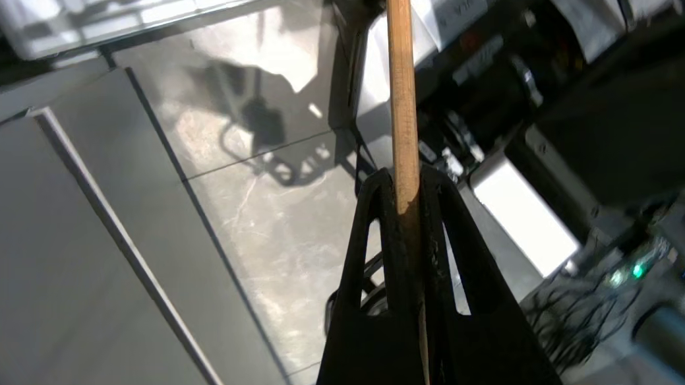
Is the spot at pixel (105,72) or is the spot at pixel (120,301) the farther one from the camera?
the spot at pixel (105,72)
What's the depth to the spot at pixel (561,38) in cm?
74.0 centimeters
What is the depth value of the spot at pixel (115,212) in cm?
47.0 centimeters
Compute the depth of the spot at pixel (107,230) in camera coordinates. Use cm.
43.1 centimeters
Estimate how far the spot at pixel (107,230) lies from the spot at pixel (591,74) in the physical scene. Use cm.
52.2 centimeters
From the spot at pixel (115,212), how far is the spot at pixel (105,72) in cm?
26.6 centimeters
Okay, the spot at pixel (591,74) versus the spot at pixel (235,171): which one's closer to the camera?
the spot at pixel (591,74)
